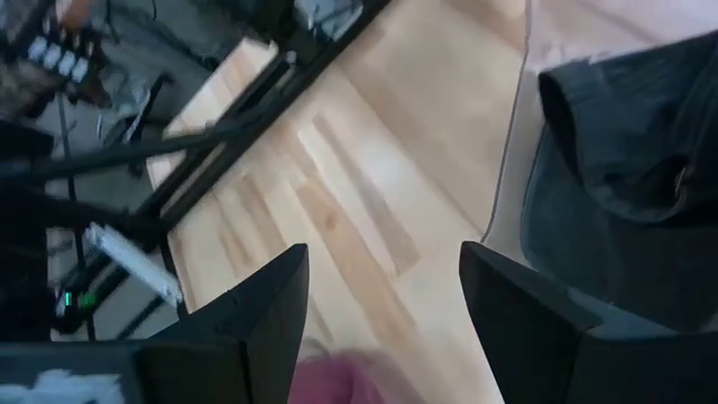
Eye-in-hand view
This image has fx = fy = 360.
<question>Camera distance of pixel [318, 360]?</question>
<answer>It's roughly 0.243 m from the lens.</answer>
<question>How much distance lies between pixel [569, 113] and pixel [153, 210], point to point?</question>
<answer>Close to 0.570 m.</answer>
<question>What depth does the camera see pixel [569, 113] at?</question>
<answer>I'd estimate 0.273 m.</answer>
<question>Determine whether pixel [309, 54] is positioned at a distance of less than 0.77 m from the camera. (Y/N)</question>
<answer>Y</answer>
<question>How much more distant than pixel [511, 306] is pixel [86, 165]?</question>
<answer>Depth difference is 0.346 m.</answer>
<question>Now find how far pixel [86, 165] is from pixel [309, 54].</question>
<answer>About 0.297 m.</answer>
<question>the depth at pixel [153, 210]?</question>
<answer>That's 0.572 m.</answer>
